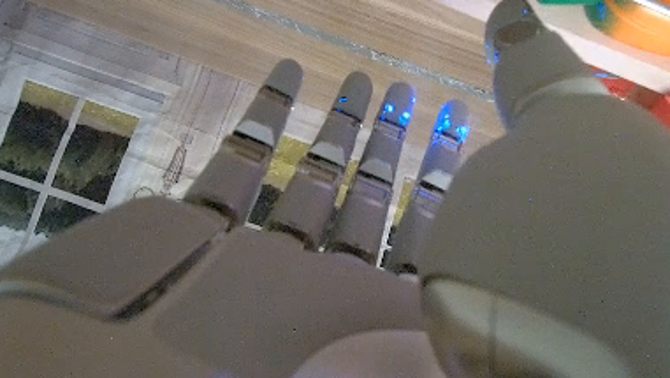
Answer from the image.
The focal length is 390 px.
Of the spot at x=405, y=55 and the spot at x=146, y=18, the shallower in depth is the spot at x=405, y=55.
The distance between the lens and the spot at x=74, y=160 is 60.0 centimeters.
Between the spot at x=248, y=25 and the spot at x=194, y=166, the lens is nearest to the spot at x=248, y=25.
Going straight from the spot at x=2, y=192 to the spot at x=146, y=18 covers 33.7 centimeters.
